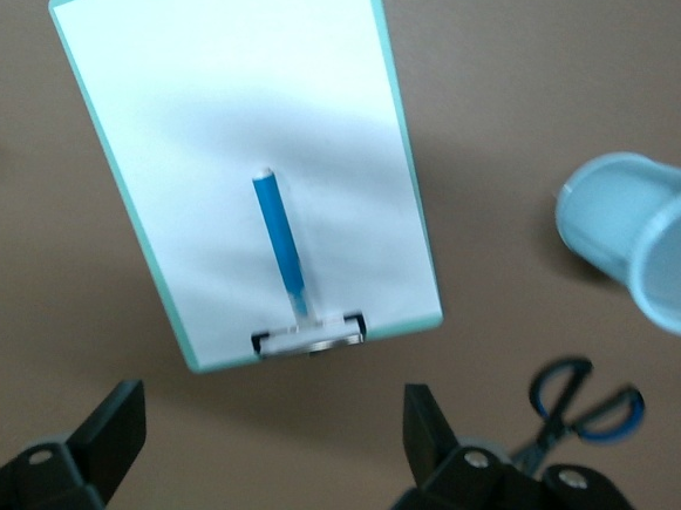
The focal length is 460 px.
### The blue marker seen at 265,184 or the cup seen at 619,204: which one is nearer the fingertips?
blue marker

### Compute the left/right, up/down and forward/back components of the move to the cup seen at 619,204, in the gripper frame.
right: 199 mm, up: 63 mm, forward: 114 mm

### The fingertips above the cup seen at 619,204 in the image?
no

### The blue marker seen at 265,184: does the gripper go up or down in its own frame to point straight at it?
up

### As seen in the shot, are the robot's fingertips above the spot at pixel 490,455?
yes

